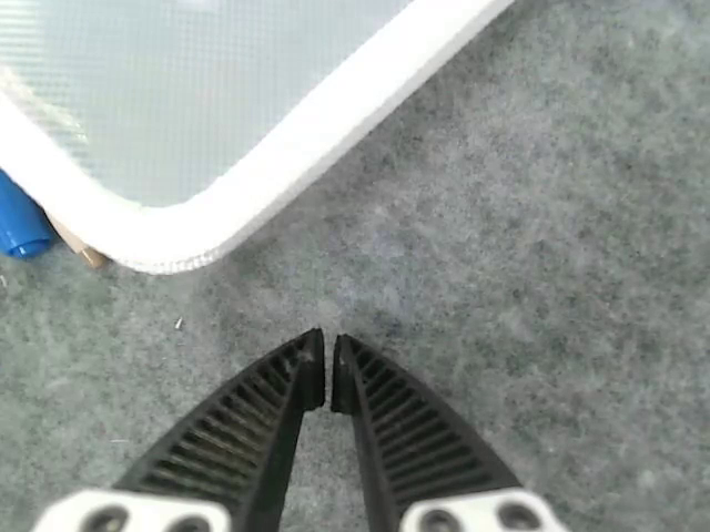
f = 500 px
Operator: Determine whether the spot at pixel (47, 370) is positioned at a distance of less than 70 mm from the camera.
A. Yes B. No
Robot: B
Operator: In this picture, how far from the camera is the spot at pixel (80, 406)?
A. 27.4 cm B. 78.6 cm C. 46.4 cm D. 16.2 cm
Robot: D
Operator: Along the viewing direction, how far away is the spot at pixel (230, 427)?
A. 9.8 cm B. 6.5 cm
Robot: A
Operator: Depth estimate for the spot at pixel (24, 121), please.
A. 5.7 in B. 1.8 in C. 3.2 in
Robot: A
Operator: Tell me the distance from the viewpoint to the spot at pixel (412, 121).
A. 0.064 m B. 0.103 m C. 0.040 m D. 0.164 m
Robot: D
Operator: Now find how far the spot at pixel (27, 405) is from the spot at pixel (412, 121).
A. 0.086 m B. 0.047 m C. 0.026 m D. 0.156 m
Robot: D
